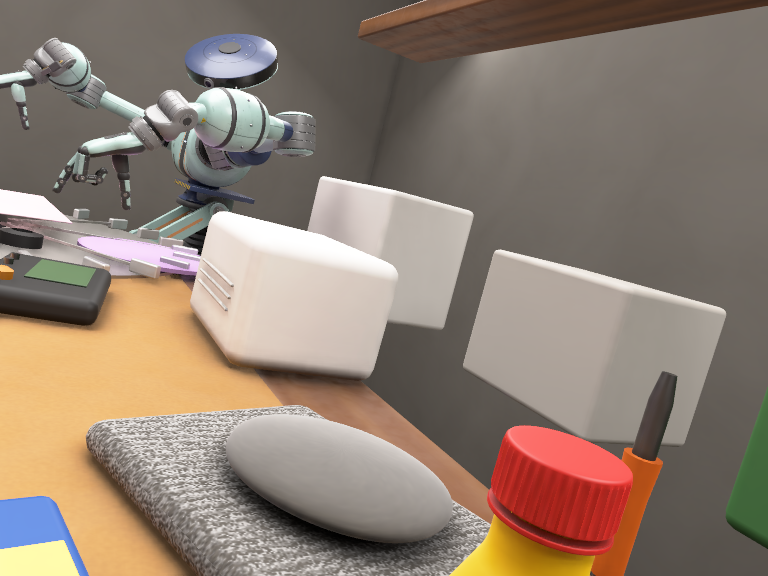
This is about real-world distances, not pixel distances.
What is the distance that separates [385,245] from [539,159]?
1.373m

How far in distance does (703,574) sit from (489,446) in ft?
3.013

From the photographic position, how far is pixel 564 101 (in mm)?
2391

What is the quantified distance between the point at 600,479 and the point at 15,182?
10.938ft

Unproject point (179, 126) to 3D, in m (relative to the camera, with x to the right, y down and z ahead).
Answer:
(-0.371, -0.293, 1.132)

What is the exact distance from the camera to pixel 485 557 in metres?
0.157

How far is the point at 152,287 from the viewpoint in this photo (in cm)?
110.4

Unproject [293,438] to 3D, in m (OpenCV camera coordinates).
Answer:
(-0.065, 0.108, 0.450)

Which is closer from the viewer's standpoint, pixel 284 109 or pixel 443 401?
pixel 443 401

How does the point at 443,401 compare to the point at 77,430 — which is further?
the point at 443,401

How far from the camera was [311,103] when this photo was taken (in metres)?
3.466

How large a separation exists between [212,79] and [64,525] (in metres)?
1.658

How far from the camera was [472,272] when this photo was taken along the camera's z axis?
8.928 feet

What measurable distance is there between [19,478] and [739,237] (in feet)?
5.890

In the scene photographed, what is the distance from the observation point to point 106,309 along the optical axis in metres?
0.890

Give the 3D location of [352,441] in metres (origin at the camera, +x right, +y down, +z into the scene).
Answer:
(-0.024, 0.115, 0.468)

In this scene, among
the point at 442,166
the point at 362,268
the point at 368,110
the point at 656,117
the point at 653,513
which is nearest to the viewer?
the point at 362,268

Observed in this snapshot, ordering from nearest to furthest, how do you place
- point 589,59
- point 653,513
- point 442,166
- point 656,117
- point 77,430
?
1. point 77,430
2. point 653,513
3. point 656,117
4. point 589,59
5. point 442,166

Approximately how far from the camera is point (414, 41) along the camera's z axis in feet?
4.416

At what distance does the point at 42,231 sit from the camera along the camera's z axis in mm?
1346

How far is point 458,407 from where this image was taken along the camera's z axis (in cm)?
265.9

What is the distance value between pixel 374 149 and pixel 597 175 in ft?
5.787

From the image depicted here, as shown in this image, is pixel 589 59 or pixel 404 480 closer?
pixel 404 480
